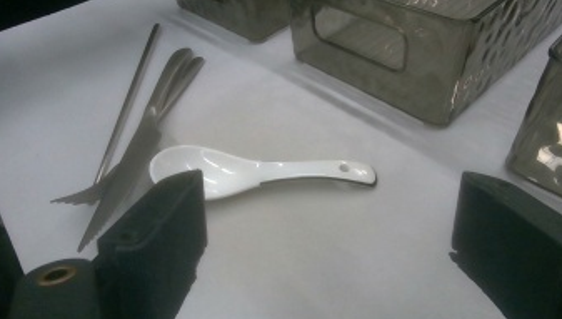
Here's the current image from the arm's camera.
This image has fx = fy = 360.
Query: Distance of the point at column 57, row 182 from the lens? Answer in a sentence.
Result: That's 10.2 in.
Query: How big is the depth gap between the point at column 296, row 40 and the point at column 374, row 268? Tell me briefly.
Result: Around 4.9 in, I think.
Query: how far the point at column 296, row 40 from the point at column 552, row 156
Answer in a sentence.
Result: I'd say 8.1 in.
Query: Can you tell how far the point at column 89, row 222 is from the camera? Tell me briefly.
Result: Depth: 8.9 in.
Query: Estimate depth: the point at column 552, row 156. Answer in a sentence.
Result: It's 7.1 in away.
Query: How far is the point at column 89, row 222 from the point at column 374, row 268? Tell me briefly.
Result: approx 6.8 in
